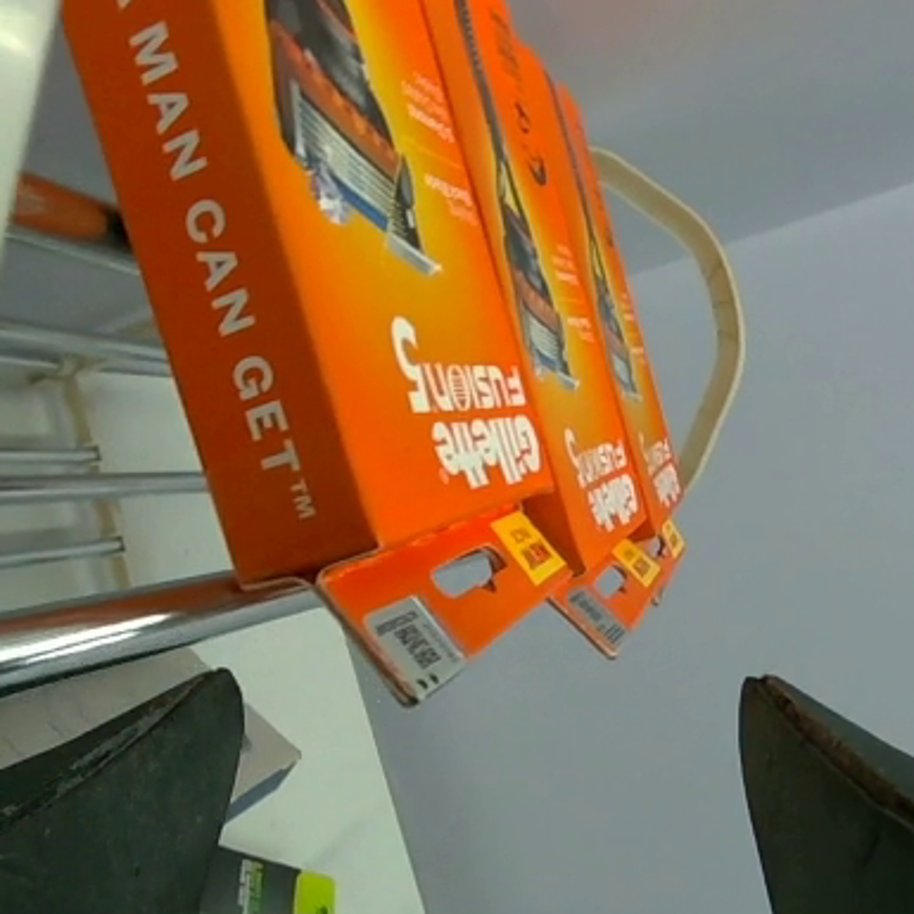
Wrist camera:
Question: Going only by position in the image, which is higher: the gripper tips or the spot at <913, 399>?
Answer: The spot at <913, 399> is higher in the image.

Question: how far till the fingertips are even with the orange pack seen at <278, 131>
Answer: Roughly 6.4 cm ahead of the tips.

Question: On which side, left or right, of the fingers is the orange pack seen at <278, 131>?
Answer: Going by the photo, left.

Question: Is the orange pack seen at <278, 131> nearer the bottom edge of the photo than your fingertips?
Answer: No.

